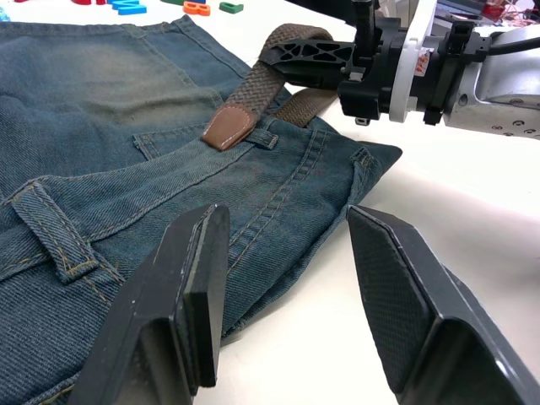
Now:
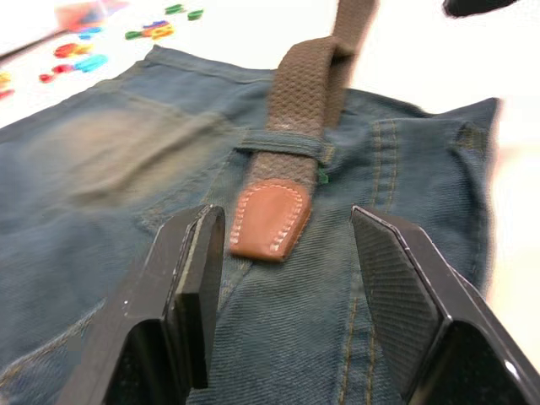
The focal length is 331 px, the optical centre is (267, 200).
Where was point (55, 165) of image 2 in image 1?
[73, 74]
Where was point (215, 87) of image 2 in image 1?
[222, 72]
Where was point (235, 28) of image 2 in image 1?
[255, 33]
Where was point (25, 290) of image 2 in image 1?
[37, 149]
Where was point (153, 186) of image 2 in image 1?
[150, 122]
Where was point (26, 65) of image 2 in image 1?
out of view
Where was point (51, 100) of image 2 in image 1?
[78, 21]
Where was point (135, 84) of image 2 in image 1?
[158, 40]
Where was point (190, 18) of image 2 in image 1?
[224, 8]
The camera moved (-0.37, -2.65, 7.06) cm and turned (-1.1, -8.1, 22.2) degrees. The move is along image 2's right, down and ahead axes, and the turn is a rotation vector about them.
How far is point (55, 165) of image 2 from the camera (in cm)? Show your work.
Match in image 1: (73, 74)
Lens distortion: small
With the camera's turn undone = (73, 74) rotated by (1.1, 8.1, -22.2) degrees = (99, 145)
Shift in x = 99 - 55 = 44 px
Pixels from centre = 99 - 267 = -168 px
Depth = (focal length × move right - pixels from centre × move ahead) / shift = (331 × (-0.37) - (-168) × 7.06) / 44 = (-122.47 - (-1186.08)) / 44 = 1063.61 / 44 = 24.2 cm
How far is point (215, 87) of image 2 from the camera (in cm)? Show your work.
Match in image 1: (222, 72)
Lens distortion: small
With the camera's turn undone = (222, 72) rotated by (1.1, 8.1, -22.2) degrees = (222, 85)
Shift in x = 222 - 215 = 7 px, too small to triangulate
Depth ≈ 29.8 cm
